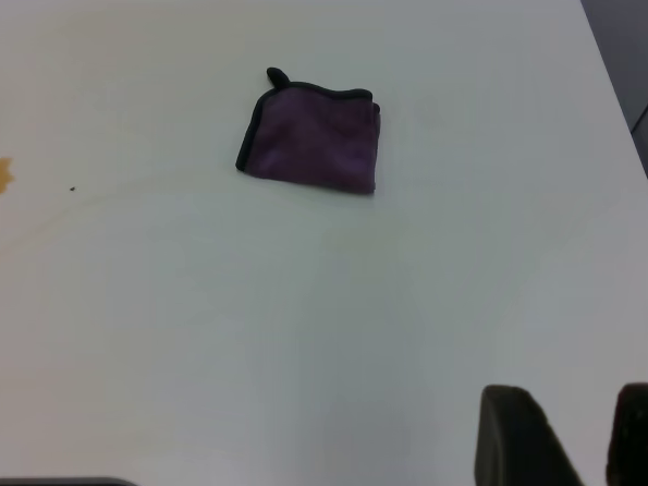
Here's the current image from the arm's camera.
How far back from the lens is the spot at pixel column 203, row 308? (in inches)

The spot at pixel column 203, row 308 sits about 20.5 inches away.

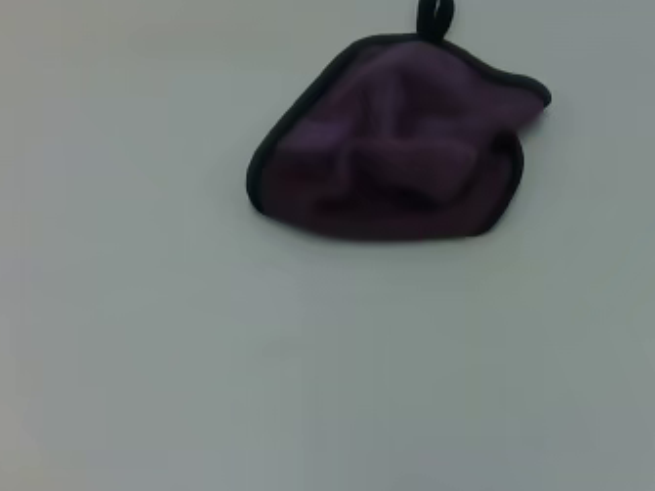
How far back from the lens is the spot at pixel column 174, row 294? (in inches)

The spot at pixel column 174, row 294 sits about 21.9 inches away.

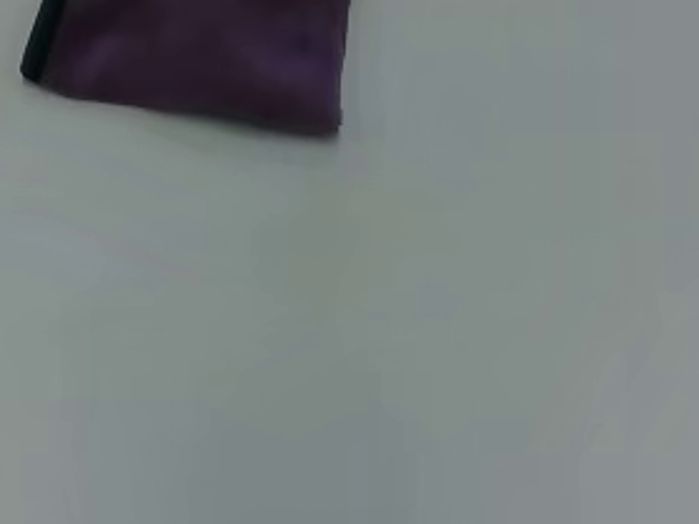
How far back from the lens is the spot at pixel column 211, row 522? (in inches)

The spot at pixel column 211, row 522 sits about 19.8 inches away.

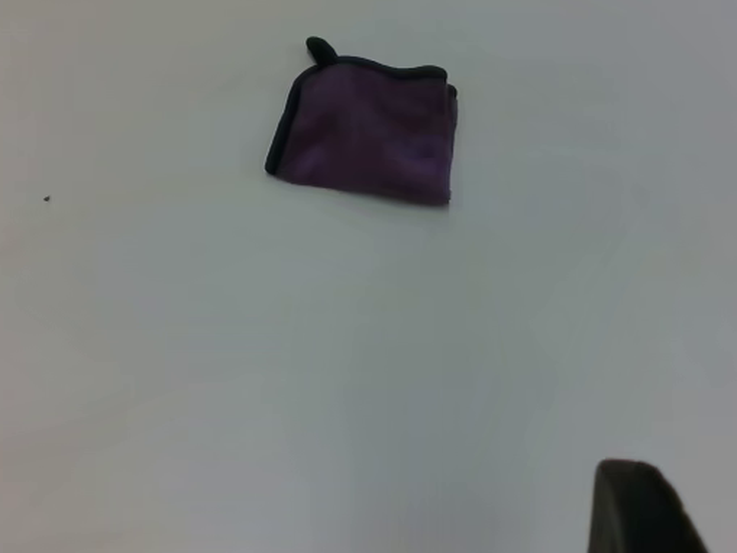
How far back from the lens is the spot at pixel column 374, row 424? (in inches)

The spot at pixel column 374, row 424 sits about 19.9 inches away.

